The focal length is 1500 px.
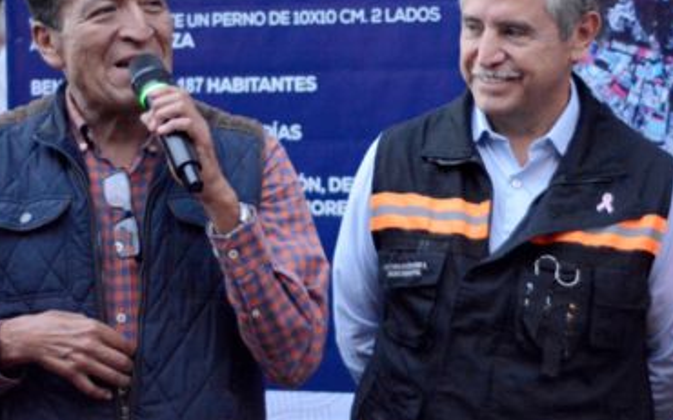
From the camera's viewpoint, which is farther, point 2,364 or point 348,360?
point 348,360

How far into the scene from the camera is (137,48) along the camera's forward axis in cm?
294

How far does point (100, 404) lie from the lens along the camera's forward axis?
2.85m

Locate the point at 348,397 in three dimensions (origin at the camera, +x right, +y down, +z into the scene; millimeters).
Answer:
(34, 526, 4241)

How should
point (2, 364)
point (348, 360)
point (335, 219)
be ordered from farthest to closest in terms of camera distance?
point (335, 219)
point (348, 360)
point (2, 364)

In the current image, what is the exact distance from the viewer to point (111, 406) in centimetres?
285

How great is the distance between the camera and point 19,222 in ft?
9.50

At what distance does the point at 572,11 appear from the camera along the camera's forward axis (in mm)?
3000

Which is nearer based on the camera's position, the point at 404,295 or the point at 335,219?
the point at 404,295

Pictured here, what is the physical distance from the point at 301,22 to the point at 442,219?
4.49 feet

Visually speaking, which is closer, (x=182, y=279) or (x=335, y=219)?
(x=182, y=279)

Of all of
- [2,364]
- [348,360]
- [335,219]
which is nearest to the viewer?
[2,364]

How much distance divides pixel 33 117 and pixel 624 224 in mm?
1206

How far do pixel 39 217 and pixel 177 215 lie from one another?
259 millimetres

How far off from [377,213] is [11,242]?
73cm

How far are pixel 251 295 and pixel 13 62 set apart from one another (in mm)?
2025

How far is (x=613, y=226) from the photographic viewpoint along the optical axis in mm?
2937

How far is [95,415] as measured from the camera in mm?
2850

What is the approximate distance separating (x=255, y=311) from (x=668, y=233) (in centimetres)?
87

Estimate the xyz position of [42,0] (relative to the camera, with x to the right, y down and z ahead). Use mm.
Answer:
(-583, -416, 3016)

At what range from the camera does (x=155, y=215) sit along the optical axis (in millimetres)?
2911

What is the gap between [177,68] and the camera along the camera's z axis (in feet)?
14.3

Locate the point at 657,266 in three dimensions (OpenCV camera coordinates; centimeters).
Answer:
(65, 11, 301)
